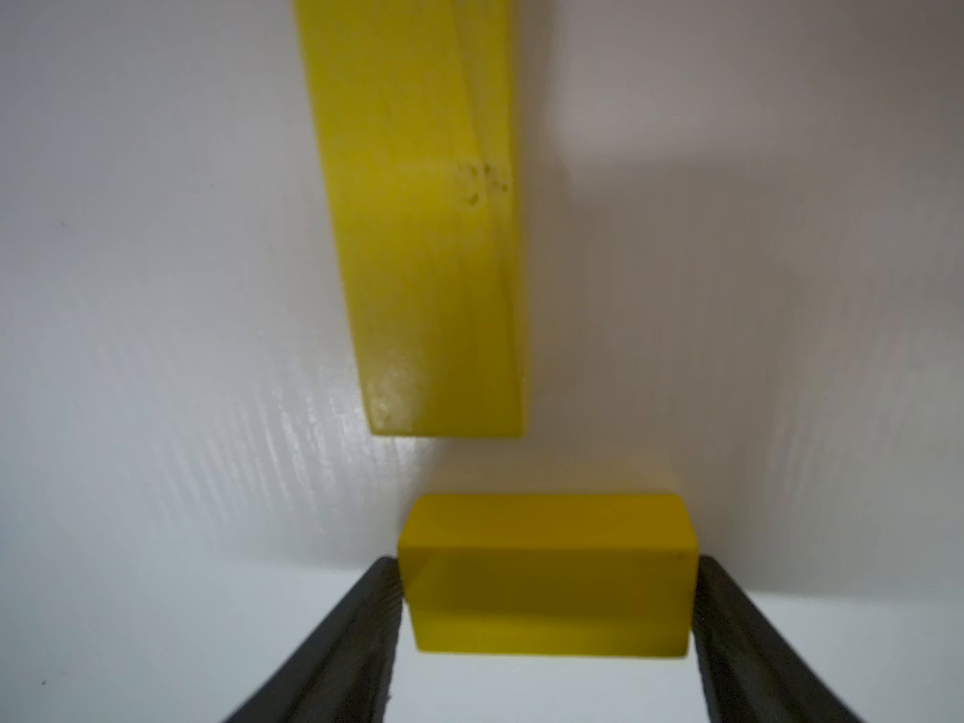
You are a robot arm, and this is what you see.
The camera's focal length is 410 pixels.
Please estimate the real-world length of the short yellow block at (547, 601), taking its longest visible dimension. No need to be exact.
About 60mm
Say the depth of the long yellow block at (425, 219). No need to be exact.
About 66mm
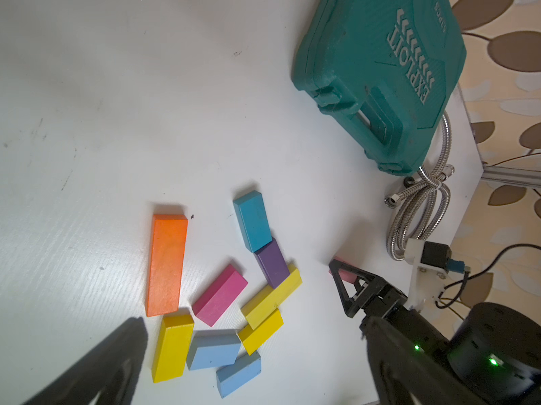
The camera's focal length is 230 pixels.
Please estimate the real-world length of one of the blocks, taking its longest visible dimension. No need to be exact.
About 93mm
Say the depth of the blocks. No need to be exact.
About 205mm
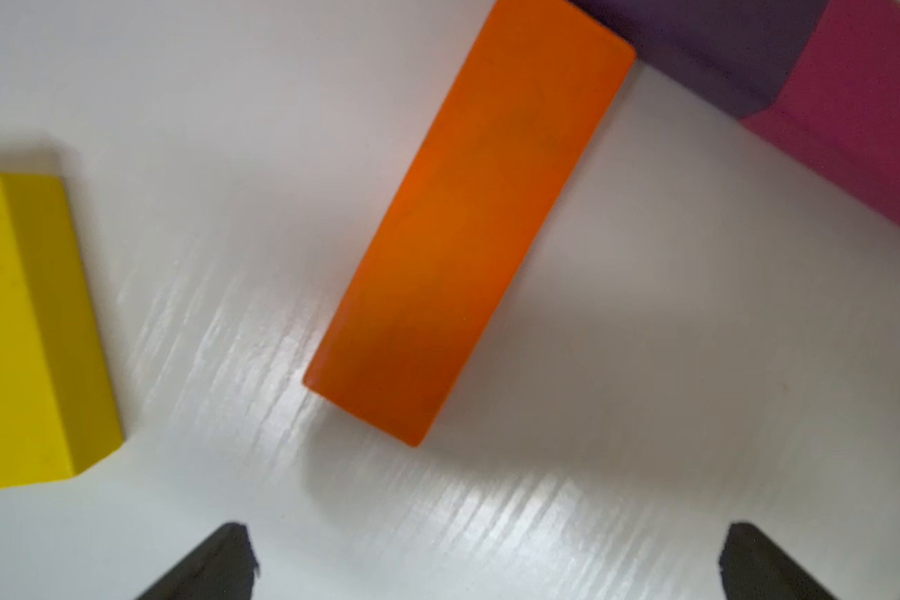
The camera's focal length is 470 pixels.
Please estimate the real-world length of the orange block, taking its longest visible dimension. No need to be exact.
About 89mm
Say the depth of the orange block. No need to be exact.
About 97mm
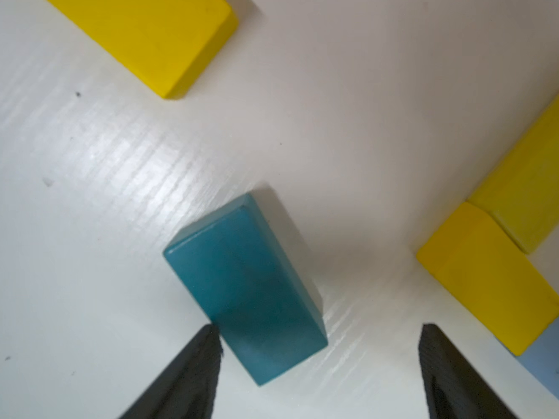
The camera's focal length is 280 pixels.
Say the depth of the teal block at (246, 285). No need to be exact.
About 93mm
